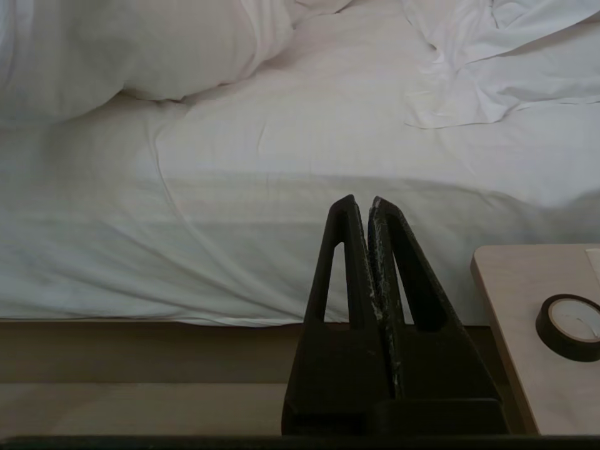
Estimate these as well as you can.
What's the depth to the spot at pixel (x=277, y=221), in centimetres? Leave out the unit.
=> 47
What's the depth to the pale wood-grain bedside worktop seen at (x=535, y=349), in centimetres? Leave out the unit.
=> 31
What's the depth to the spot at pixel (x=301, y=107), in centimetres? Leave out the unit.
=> 52
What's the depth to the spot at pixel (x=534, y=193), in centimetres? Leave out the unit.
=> 41
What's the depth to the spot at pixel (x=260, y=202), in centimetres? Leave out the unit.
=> 47
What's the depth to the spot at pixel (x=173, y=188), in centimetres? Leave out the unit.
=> 48
